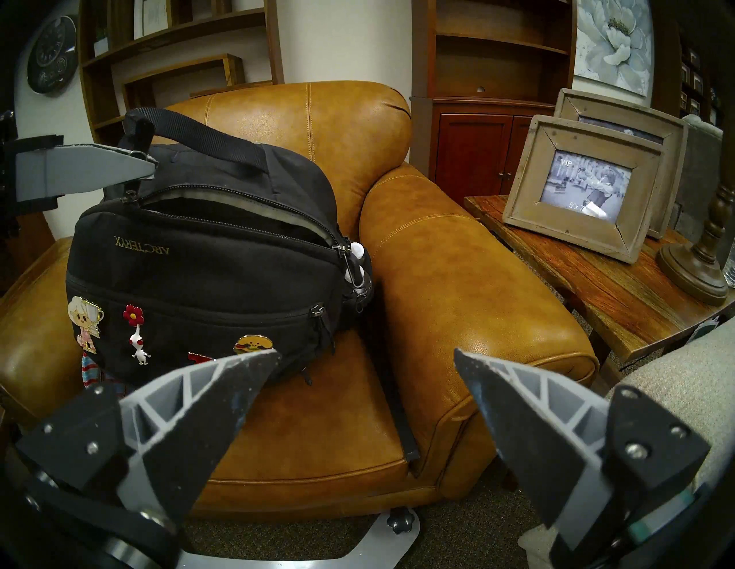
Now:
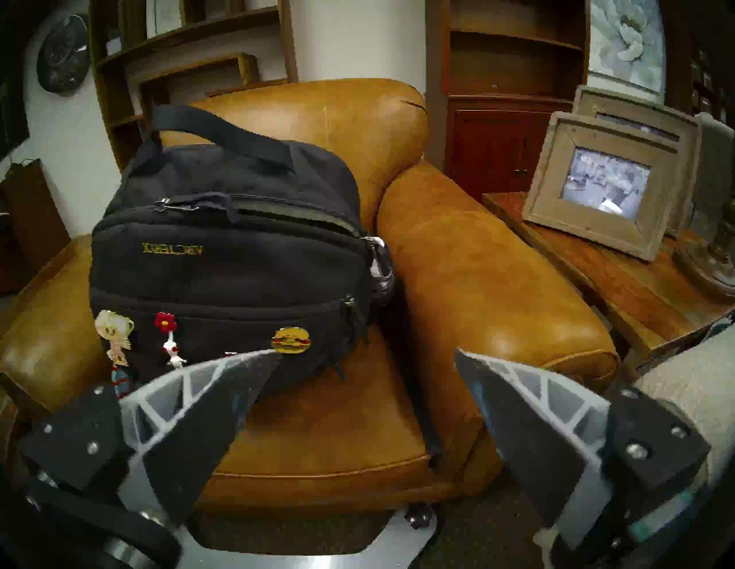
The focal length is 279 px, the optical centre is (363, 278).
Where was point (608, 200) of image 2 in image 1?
[590, 202]
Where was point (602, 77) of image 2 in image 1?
[587, 81]
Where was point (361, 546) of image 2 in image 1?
[344, 551]
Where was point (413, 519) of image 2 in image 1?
[395, 523]
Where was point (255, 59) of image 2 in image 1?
[241, 60]
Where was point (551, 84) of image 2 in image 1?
[537, 88]
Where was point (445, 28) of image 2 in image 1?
[431, 33]
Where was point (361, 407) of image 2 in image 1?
[338, 411]
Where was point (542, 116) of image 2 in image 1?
[526, 119]
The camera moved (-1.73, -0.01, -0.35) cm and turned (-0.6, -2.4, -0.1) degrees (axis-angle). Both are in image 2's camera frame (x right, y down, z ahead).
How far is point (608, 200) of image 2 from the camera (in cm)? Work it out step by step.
In image 1: (590, 202)
Lens distortion: too large to triangulate
Depth ≈ 50.6 cm
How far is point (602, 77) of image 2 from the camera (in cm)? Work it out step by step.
In image 1: (587, 81)
Lens distortion: too large to triangulate
Depth ≈ 149.0 cm
